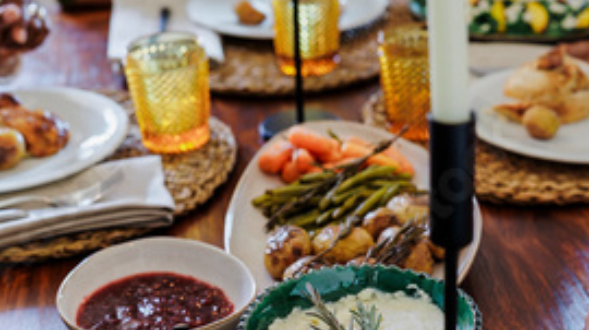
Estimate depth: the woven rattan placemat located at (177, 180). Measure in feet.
4.6
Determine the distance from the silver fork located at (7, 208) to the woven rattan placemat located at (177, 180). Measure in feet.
0.5
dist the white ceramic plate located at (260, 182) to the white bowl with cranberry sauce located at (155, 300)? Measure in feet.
0.9
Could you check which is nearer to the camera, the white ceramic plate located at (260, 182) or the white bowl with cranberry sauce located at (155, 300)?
white bowl with cranberry sauce
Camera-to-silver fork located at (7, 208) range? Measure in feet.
4.4
